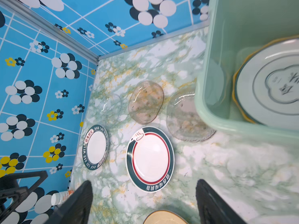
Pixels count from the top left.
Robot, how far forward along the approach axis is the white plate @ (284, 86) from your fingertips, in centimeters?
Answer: 19.5 centimeters
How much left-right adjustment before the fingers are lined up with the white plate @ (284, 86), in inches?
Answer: Right 11.0 inches
